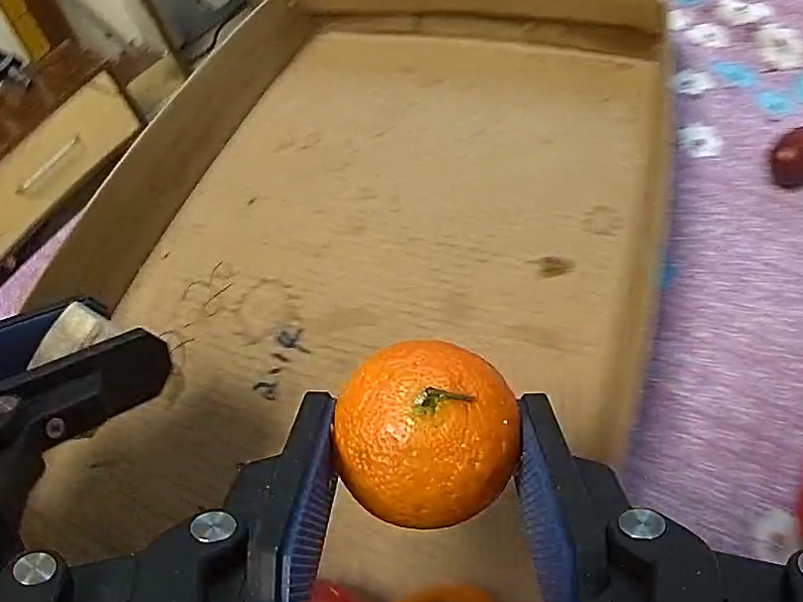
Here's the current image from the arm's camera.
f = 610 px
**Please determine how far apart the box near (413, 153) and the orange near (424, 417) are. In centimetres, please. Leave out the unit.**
17.0

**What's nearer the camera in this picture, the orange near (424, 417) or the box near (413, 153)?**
orange

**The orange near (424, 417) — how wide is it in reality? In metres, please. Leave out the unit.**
0.034

